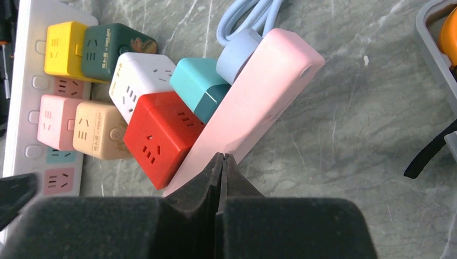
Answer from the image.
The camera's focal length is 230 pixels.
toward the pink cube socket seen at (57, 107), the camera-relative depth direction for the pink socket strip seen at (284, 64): farther
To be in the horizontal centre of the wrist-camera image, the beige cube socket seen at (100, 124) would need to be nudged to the right.
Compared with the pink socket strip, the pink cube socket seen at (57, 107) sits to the left in the photo.
